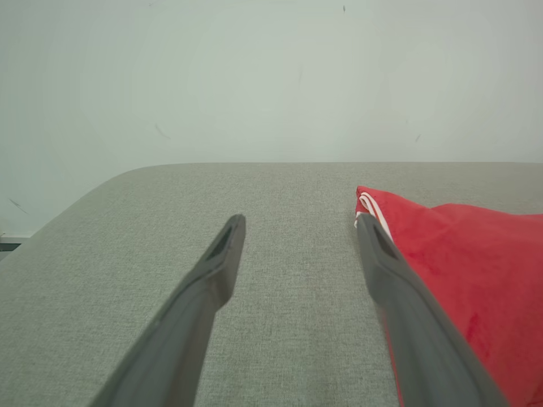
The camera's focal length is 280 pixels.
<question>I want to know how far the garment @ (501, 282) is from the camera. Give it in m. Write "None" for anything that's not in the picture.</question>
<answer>0.178</answer>
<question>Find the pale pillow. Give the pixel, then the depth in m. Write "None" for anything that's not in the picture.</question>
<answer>None</answer>
